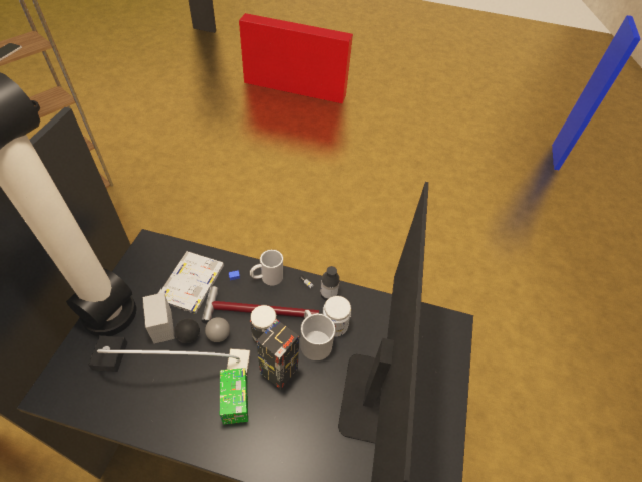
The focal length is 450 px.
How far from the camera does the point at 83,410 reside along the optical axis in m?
1.118

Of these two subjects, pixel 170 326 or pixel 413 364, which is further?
pixel 170 326

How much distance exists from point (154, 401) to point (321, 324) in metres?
0.468

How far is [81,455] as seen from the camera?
1.631 m

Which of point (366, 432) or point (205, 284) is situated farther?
point (205, 284)

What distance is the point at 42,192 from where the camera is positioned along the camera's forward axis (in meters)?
0.880

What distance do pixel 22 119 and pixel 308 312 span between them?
772 millimetres

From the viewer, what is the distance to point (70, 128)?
3.867ft

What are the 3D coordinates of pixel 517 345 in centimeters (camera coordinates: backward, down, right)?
(-229.7, 53.4, 99.9)

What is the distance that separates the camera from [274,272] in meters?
1.325

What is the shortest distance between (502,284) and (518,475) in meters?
0.986

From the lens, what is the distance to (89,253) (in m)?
1.063

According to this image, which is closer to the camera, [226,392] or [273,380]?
[226,392]

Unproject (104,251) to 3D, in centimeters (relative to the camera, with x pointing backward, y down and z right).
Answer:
(-146.2, 3.4, -70.1)

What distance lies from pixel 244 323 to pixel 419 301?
659 millimetres

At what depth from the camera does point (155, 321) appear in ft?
3.860

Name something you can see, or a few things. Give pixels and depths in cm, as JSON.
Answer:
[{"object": "bottle", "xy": [329, 283], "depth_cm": 128.4}, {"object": "book", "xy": [191, 281], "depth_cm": 135.1}, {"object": "monitor", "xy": [391, 369], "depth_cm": 93.9}, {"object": "hammer", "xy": [244, 307], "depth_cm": 129.6}]

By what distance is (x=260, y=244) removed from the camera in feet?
8.563
